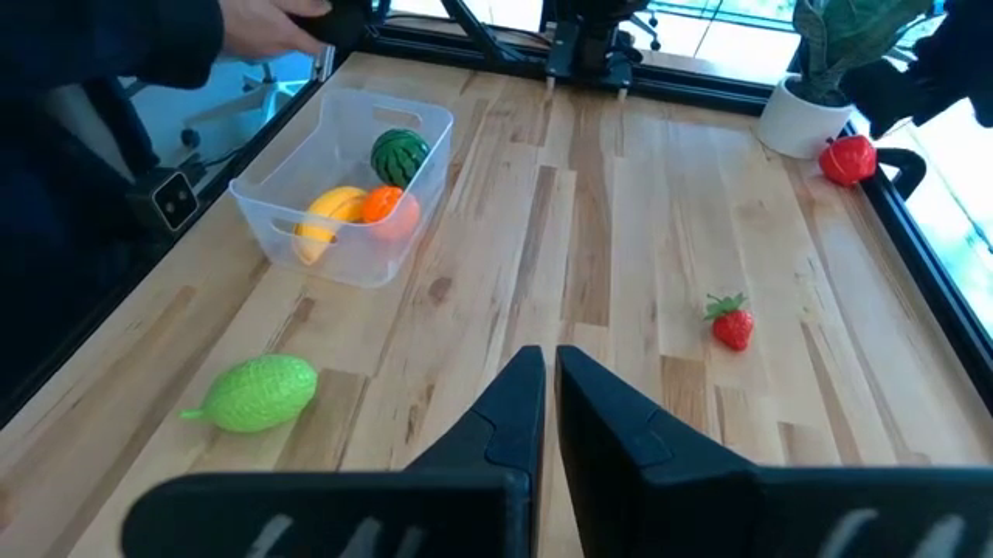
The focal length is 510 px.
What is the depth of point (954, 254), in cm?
54.5
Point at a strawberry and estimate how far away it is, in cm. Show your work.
Pixel: (733, 326)
Edge pixels: (728, 298), (731, 348)
Size in the image = sqrt((731 - 728)^2 + (348 - 298)^2) = 50 px
Actual size: about 4.3 cm
Depth = focal length * actual size / size in the image = 510 * 4.3 / 50 = 43.9 cm
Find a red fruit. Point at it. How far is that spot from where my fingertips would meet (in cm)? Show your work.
Where the fingertips would meet: pixel (550, 366), depth: about 10.9 cm
Red fruit: pixel (846, 160), depth: about 61.4 cm
Forward = object depth - fingertip depth = 61.4 - 10.9 = 50.5 cm
Right of the fingertips: about 41.3 cm
Down from the fingertips: about -16.7 cm
Distance = sqrt(forward^2 + right^2 + down^2) = sqrt(50.5^2 + 41.3^2 + (-16.7)^2) = 67.3 cm
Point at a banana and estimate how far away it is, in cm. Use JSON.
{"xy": [339, 202], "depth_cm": 43.5}
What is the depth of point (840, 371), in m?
0.43
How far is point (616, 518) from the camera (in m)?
0.07
